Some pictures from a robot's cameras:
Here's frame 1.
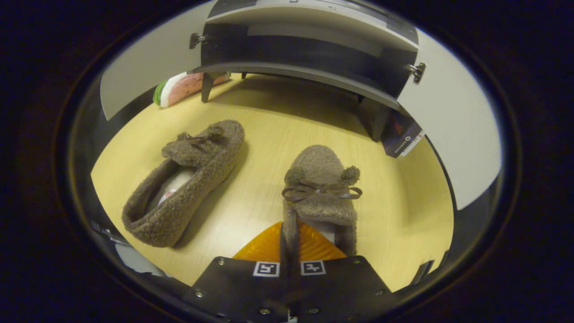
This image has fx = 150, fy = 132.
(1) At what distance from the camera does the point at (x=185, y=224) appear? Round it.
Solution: The point at (x=185, y=224) appears at a camera distance of 12 centimeters.
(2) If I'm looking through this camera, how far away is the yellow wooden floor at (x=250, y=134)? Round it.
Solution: In this image, the depth of the yellow wooden floor at (x=250, y=134) is roughly 25 centimeters.
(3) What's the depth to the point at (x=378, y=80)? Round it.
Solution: From where the picture was taken, the point at (x=378, y=80) is about 31 centimeters away.
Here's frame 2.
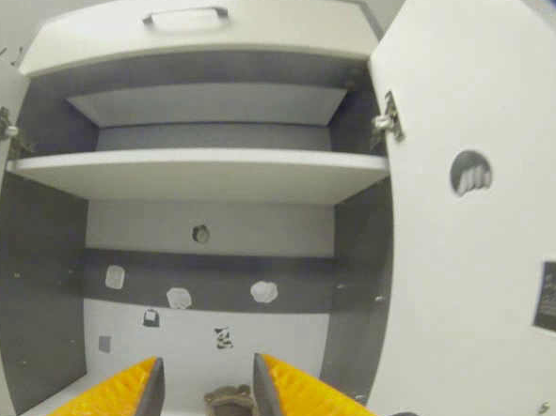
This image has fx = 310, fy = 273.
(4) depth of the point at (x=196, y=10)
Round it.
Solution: Measured from the camera, the point at (x=196, y=10) is 32 centimeters away.
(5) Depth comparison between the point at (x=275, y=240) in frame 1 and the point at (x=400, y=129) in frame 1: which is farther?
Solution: Of the two, the point at (x=275, y=240) in frame 1 and the point at (x=400, y=129) in frame 1, the farther is the point at (x=400, y=129) in frame 1.
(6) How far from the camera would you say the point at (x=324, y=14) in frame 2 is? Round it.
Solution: Seen from the camera, the point at (x=324, y=14) in frame 2 lies at a depth of 34 centimeters.
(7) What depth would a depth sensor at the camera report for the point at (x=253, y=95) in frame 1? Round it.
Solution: The camera is separated from the point at (x=253, y=95) in frame 1 by 35 centimeters.
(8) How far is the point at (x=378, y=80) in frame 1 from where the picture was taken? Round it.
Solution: Along the camera's viewing axis, the point at (x=378, y=80) in frame 1 is 31 centimeters out.
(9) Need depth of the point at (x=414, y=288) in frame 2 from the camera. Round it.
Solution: The distance between the lens and the point at (x=414, y=288) in frame 2 is 25 centimeters.
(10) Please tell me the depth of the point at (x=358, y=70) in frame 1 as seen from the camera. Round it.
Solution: The point at (x=358, y=70) in frame 1 has a depth from the camera of 35 centimeters.
